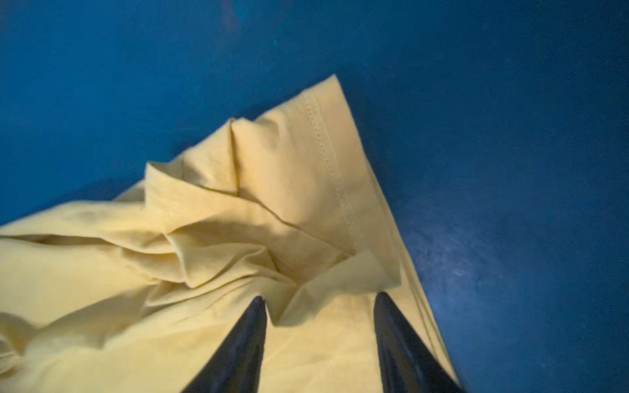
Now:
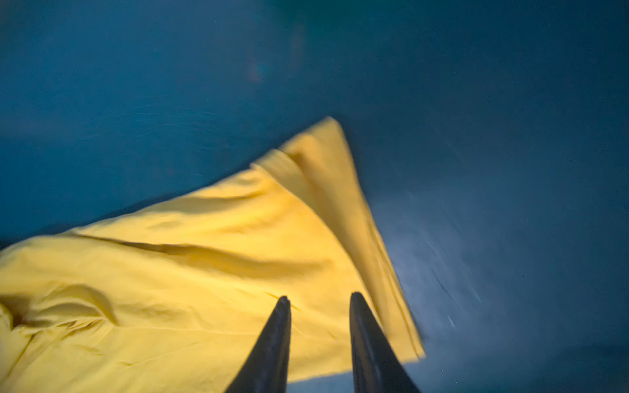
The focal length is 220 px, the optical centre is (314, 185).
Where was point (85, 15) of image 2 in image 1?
out of view
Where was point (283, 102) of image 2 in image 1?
[268, 58]
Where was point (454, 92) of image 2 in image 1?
[537, 28]
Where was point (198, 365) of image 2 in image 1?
out of view
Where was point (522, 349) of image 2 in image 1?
out of view
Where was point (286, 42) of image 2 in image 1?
out of view
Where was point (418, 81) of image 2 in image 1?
[477, 14]
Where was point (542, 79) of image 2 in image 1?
out of view
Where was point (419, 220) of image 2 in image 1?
[478, 233]
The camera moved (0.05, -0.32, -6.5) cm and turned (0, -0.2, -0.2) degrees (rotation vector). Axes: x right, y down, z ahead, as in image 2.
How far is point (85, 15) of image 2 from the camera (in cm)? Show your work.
Match in image 1: out of view, so can't triangulate
Depth ≈ 25.1 cm
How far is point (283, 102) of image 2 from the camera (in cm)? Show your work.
Match in image 1: (268, 58)
Lens distortion: small, but non-square pixels can throw off triangulation
Depth ≈ 20.3 cm
